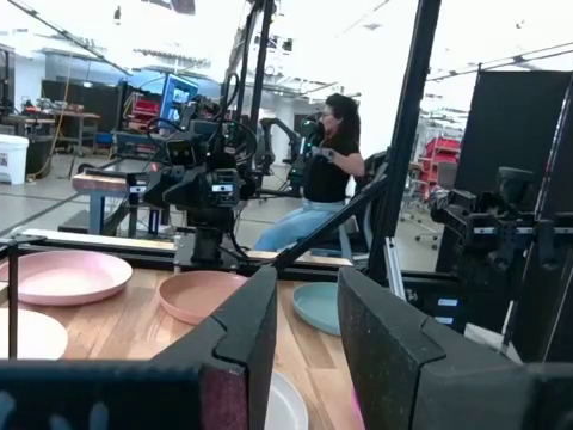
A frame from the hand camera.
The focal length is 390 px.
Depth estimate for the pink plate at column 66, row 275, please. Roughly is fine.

2 feet.

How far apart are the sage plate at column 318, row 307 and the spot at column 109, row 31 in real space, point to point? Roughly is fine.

17 feet.

